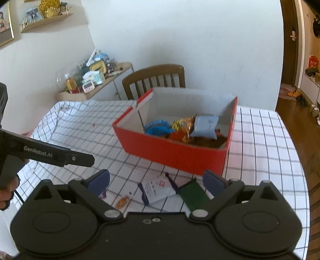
[request] how far away is pixel (130, 156) from the red box at (174, 152)
[centimeters] Answer in JSON.
[reply] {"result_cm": 16.6}
[request] how far away is the green packet at (193, 195) from pixel (138, 92)
[centimeters] Answer in JSON.
[reply] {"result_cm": 93.5}
[request] how far away is pixel (260, 103) from the small orange snack at (122, 202)
[centimeters] Answer in JSON.
[reply] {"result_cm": 129.9}
[request] how far away is pixel (55, 167) from the side shelf at (107, 81)
[centimeters] Answer in JSON.
[reply] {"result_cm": 75.2}
